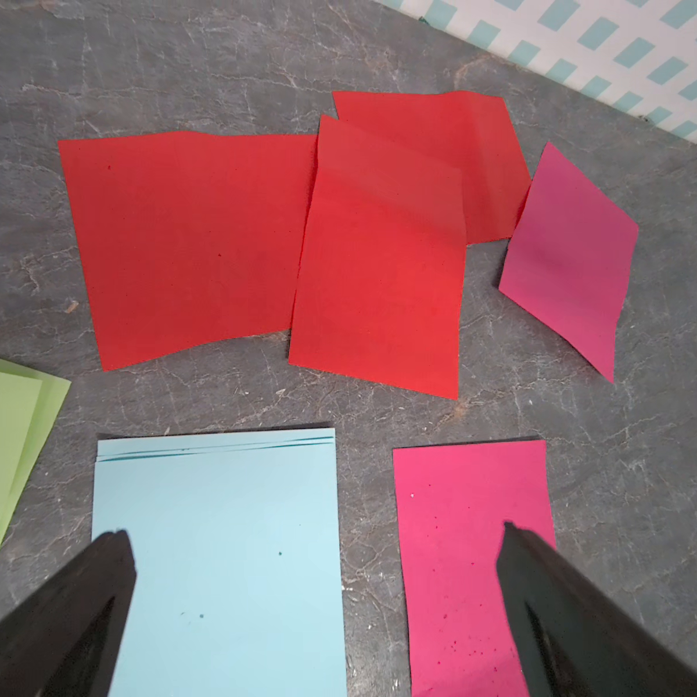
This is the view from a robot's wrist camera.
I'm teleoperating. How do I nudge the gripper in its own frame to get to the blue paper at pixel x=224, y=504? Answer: Left by 5.3 cm; down by 10.8 cm; forward by 11.1 cm.
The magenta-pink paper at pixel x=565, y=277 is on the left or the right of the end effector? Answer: Right.
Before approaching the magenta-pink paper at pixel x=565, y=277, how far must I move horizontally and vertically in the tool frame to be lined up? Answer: Right by 25.7 cm; down by 3.7 cm.
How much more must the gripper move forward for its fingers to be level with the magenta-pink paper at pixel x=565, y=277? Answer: 31.1 cm.
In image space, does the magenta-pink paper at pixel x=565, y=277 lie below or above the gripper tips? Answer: Above.
